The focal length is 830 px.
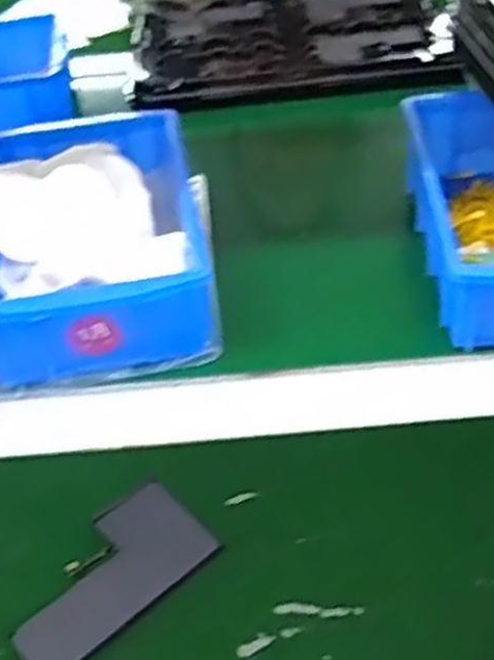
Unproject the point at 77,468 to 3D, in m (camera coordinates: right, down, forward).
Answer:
(-0.086, 0.070, 0.419)

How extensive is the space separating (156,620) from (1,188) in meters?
0.27

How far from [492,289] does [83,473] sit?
22.9 centimetres

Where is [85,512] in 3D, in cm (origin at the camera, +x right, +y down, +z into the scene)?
(-7.8, 8.8, 40.2)

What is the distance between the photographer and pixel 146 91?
70.9 centimetres

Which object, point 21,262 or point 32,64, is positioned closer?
point 21,262

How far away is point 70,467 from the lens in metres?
0.42

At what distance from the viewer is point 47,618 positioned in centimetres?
36.2

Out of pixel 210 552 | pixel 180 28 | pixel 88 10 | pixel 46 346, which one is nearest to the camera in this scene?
pixel 210 552

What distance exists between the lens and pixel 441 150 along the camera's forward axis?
0.58 m

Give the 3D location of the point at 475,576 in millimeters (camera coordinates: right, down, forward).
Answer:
(100, 107, 358)

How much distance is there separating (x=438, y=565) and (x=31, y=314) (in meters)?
0.23

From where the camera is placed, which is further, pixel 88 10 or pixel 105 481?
pixel 88 10

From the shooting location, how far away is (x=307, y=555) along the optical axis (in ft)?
1.25

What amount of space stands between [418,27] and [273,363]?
39.1 centimetres

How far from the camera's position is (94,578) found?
0.38m

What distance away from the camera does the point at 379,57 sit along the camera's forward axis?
28.23 inches

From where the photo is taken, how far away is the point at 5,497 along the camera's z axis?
41.1 centimetres

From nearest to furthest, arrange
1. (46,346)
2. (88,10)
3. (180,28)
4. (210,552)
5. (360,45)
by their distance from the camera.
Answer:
(210,552) → (46,346) → (360,45) → (180,28) → (88,10)

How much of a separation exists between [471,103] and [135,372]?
0.30m

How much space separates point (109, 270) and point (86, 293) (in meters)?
0.04

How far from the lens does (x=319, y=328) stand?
543mm

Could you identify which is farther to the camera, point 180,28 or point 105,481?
point 180,28
